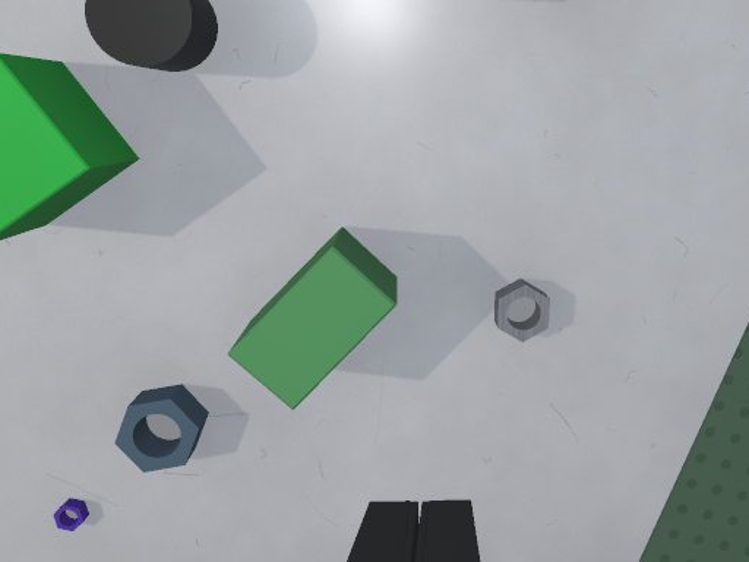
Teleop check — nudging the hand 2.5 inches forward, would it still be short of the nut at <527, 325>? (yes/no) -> yes
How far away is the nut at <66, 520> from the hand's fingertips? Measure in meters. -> 0.210 meters
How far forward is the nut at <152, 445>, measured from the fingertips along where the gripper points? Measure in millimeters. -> 128 millimeters
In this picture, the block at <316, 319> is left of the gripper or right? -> left
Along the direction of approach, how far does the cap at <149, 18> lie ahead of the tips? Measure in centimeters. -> 11.2 centimeters
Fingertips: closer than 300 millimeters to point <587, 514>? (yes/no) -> yes
